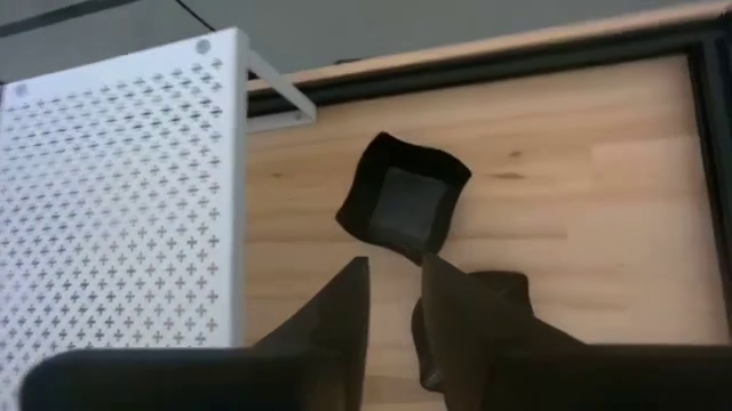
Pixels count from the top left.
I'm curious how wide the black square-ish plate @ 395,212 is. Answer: 8.6 centimeters
